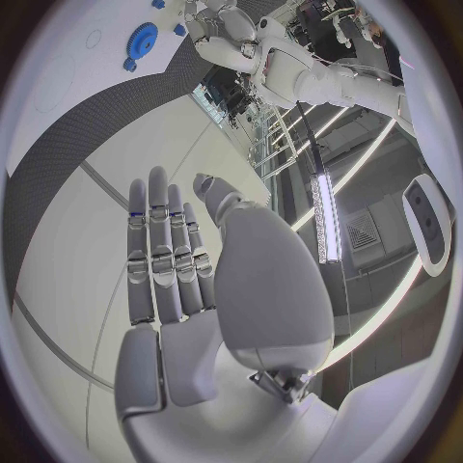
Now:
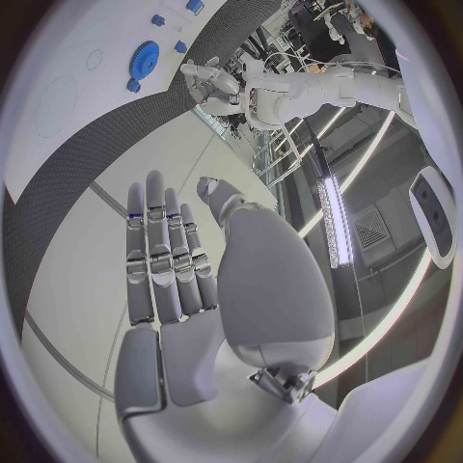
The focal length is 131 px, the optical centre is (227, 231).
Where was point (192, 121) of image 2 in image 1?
[189, 105]
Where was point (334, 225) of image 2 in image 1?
[324, 222]
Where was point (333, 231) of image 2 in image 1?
[323, 229]
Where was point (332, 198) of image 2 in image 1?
[324, 196]
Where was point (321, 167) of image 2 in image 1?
[316, 164]
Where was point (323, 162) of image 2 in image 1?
[318, 159]
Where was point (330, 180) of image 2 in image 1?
[324, 178]
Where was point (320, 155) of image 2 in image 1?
[316, 152]
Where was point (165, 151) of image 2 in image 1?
[160, 135]
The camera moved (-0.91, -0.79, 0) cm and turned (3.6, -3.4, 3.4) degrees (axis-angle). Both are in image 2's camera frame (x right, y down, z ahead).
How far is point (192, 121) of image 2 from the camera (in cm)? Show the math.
In image 1: (189, 105)
Lens distortion: too large to triangulate
Estimated depth ≈ 109.6 cm
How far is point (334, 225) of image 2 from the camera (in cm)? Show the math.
In image 1: (324, 222)
Lens distortion: too large to triangulate
Estimated depth ≈ 49.9 cm
